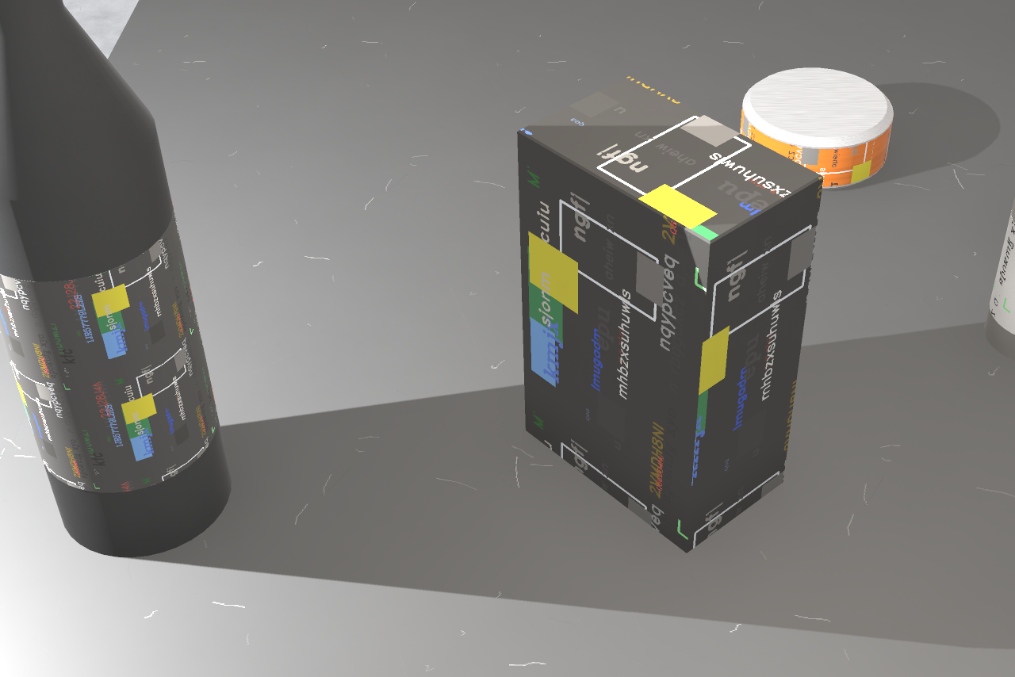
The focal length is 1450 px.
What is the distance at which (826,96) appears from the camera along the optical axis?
2.731ft

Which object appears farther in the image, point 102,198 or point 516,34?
point 516,34

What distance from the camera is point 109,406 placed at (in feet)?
1.866

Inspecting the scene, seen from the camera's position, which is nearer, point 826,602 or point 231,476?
point 826,602

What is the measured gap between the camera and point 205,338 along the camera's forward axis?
2.415 feet

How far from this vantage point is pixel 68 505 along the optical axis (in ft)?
2.016

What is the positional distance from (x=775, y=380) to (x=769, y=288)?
0.055 meters

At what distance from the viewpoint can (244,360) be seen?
722mm

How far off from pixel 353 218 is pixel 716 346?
0.320 metres

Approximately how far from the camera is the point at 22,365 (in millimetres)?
564

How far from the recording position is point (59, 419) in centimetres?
57.5

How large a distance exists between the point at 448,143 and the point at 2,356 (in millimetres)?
289

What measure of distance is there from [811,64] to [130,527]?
1.772 ft

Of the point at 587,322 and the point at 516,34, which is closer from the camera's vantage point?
the point at 587,322

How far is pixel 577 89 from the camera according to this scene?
914 millimetres

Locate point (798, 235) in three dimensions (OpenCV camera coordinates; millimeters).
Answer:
(110, -39, 550)

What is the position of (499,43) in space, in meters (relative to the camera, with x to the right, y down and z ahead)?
(-0.005, -0.196, 0.964)
